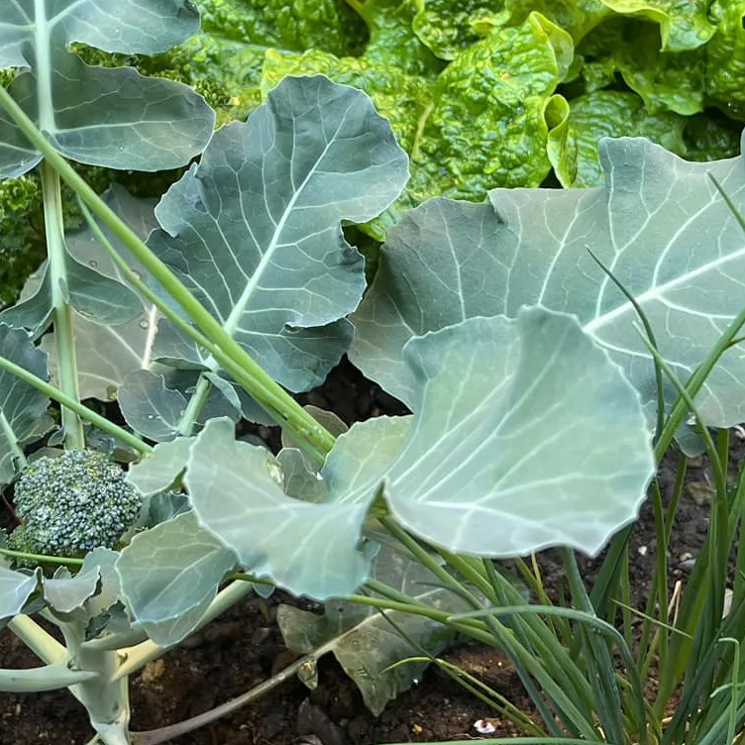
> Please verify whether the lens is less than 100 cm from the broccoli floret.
Yes.
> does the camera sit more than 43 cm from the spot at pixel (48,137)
Yes.
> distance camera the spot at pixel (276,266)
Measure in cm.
66.2
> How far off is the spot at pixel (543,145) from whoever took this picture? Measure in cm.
75.8
